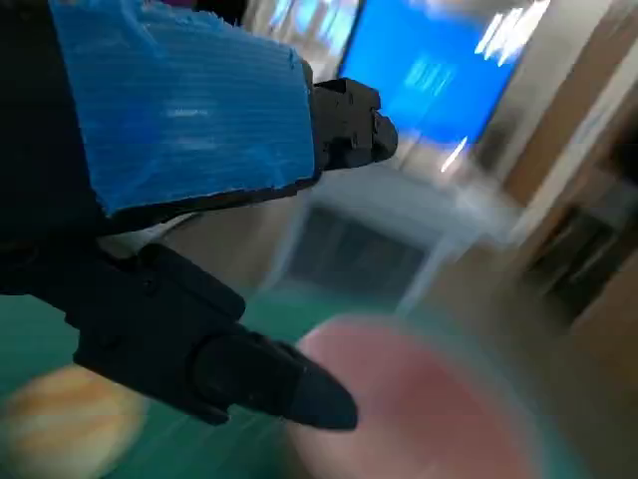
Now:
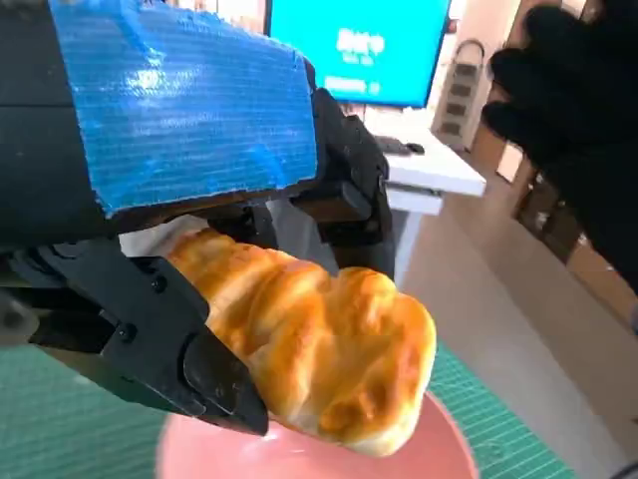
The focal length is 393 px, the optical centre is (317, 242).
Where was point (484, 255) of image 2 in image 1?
[490, 304]
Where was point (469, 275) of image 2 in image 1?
[473, 319]
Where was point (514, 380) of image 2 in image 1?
hidden
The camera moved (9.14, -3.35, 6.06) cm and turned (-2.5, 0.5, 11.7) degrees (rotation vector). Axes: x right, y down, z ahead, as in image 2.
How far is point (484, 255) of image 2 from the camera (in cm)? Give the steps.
Same point in image 1: (490, 304)
Lens distortion: small
Corrected for the turn = (490, 304) rotated by (2.5, -0.5, -11.7) degrees = (492, 251)
Disparity in x = 492 − 484 = 8 px, too small to triangulate
Estimated depth ≈ 284.3 cm
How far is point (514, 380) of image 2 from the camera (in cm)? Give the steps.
Same point in image 1: hidden, so can't triangulate
Estimated depth ≈ 173.1 cm
